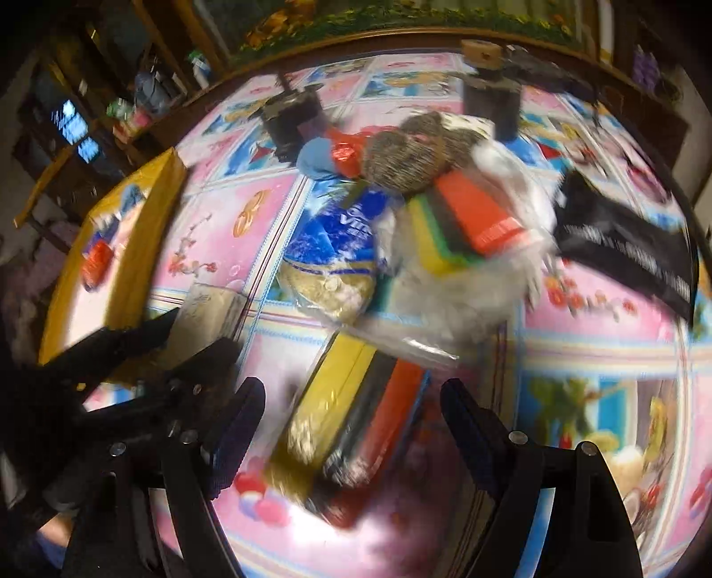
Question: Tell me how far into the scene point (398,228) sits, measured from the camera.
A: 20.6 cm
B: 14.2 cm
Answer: B

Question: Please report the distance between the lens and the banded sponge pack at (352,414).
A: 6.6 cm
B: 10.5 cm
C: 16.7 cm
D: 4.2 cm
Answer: B

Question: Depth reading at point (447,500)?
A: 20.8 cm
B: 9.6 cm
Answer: B

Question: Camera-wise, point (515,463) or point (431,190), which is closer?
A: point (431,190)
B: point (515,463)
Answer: B

